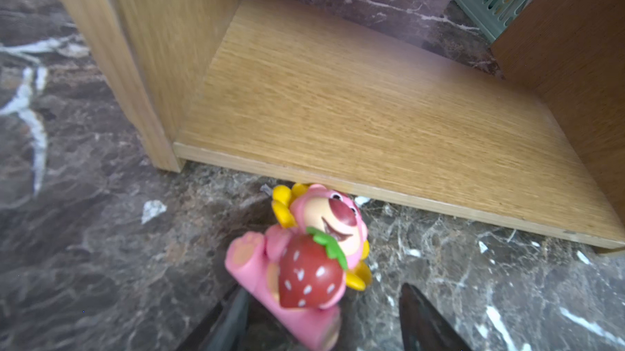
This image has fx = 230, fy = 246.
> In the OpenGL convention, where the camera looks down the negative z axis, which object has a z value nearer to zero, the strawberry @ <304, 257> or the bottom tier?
the strawberry
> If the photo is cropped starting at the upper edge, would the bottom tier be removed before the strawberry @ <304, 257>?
yes
